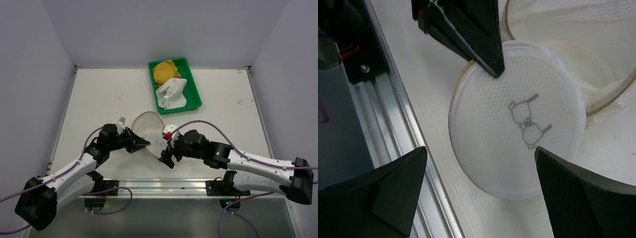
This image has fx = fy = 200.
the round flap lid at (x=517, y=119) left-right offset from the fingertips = 38 mm to the right
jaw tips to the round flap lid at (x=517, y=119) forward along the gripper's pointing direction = 49 mm
